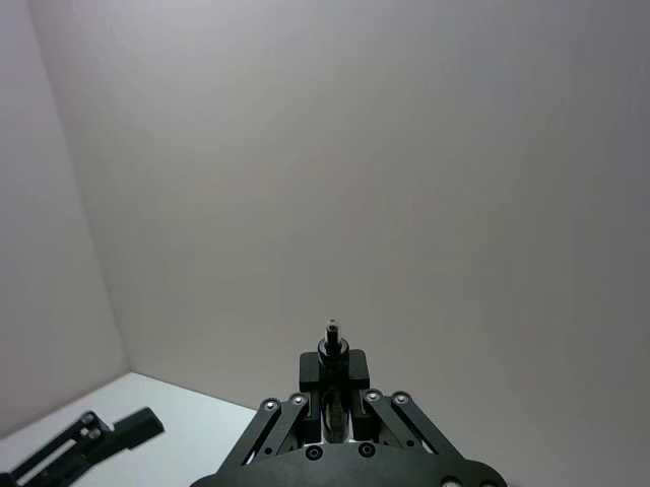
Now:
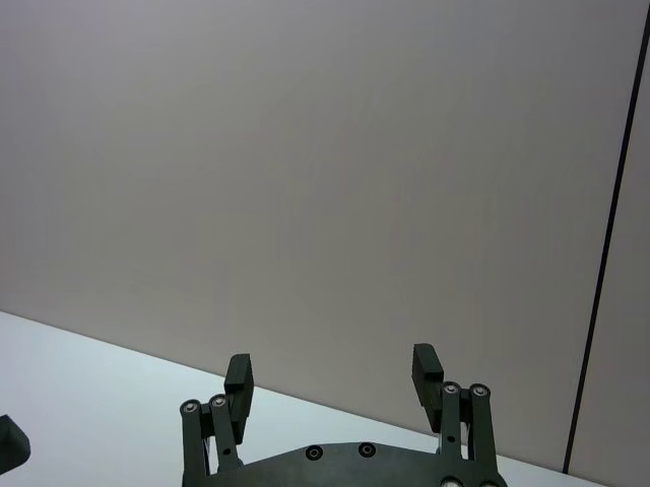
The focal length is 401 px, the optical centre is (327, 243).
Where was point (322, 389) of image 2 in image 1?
hidden
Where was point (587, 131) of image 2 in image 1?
out of view
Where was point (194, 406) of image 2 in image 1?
on the gripper
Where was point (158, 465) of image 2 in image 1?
out of view
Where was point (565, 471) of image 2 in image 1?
out of view
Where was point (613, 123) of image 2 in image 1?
out of view
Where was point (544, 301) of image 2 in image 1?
out of view
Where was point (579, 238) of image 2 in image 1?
out of view
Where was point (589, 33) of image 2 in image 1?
out of view
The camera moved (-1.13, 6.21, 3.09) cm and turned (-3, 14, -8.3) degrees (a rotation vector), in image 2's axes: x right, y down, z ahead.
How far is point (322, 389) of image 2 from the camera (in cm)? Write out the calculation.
Same point in image 1: hidden, so can't triangulate
Depth ≈ 55.6 cm
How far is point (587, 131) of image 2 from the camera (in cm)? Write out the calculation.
Same point in image 1: out of view, so can't triangulate
Depth ≈ 37.0 cm
